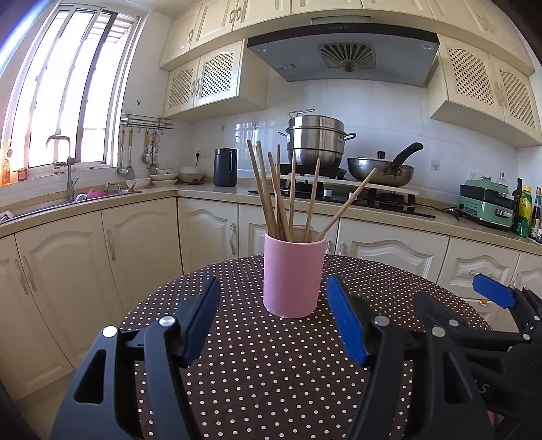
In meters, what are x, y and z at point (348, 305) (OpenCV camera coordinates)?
(0.036, 0.038, 0.090)

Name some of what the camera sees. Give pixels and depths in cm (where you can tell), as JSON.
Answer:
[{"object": "steel pot", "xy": [314, 142], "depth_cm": 81.7}, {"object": "sink", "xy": [68, 200]}, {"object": "pan", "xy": [382, 169], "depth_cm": 69.8}, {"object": "green appliance", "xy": [486, 204]}, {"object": "cream kitchen counter", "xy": [372, 213], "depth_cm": 61.1}, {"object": "round brown dotted table", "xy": [271, 365], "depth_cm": 18.6}]

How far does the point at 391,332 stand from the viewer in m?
0.065

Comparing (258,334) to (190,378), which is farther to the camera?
(258,334)

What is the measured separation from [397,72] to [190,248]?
151.1 centimetres

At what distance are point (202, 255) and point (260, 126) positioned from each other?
912 millimetres

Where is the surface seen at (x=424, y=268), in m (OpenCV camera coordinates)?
(0.515, 0.143, 0.559)

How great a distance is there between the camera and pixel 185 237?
3.434ft

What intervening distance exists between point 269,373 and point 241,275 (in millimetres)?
217

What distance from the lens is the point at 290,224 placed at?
1.003 feet

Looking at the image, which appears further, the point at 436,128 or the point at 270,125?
the point at 270,125

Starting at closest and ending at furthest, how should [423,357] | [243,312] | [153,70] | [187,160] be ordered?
[423,357]
[243,312]
[153,70]
[187,160]

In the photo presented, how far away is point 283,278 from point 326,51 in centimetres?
107.0

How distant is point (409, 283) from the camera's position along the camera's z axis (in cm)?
34.4

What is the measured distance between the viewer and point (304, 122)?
0.807 m

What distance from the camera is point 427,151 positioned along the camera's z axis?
2.936 ft

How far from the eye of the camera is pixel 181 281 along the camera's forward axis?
12.94 inches

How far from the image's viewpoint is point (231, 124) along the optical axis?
138.2 cm
